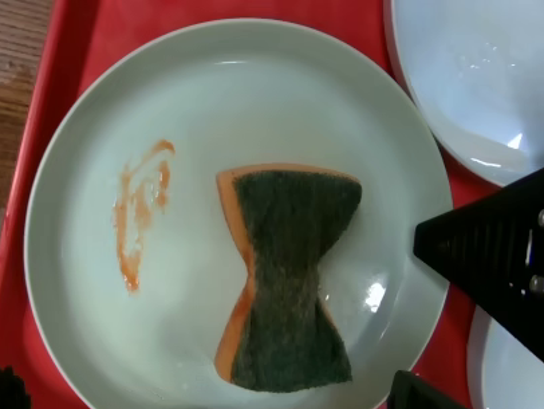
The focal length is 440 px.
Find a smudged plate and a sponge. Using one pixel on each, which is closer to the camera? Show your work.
Smudged plate: pixel (180, 334), depth ≈ 19.7 cm
Sponge: pixel (288, 280), depth ≈ 16.4 cm
Depths: 16.4 < 19.7
Closer: sponge
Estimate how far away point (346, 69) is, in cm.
18.3
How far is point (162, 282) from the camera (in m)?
0.193
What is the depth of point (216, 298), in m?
0.198
